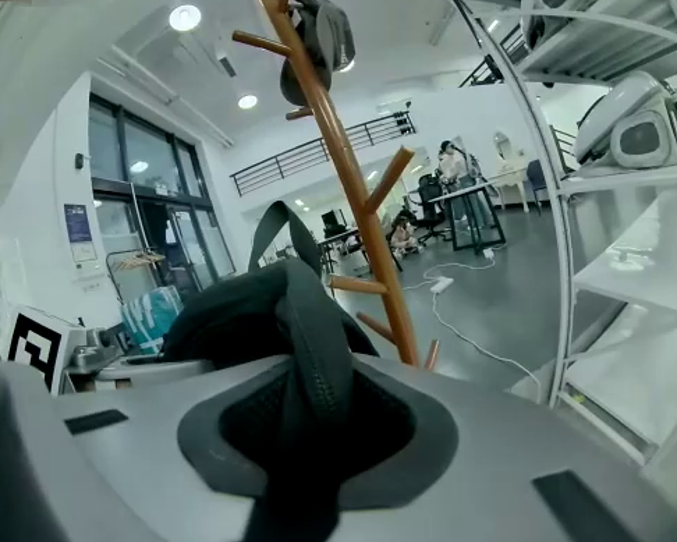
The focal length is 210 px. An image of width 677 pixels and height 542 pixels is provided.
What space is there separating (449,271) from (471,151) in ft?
11.108

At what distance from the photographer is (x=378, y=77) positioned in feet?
15.168

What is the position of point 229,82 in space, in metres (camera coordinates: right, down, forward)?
(-2.424, -4.216, 3.260)

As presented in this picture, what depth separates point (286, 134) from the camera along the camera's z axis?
5.182 metres

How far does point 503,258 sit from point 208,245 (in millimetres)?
5139

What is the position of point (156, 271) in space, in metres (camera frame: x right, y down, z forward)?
(-2.806, 0.065, 2.598)

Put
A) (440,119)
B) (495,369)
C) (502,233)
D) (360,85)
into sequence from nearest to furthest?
1. (495,369)
2. (502,233)
3. (440,119)
4. (360,85)

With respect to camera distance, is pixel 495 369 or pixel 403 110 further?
pixel 403 110

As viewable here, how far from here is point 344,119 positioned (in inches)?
203.80

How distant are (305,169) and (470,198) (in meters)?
4.539

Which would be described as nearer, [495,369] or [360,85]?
[495,369]

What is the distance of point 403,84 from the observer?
192.16 inches

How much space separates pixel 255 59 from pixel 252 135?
7.653ft

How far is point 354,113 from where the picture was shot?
5145 mm

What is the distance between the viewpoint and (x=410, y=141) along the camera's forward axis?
532.7cm

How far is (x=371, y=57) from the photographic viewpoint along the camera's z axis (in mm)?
3891

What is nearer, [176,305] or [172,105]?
[176,305]

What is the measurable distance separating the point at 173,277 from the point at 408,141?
21.968ft

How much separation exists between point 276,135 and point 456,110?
476.6 cm

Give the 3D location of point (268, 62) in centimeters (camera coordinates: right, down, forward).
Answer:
(-150.9, -466.4, 321.0)

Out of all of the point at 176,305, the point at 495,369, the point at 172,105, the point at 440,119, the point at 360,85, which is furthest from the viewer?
the point at 360,85

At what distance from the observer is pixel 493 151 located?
3182 mm

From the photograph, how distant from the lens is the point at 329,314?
10.0 centimetres
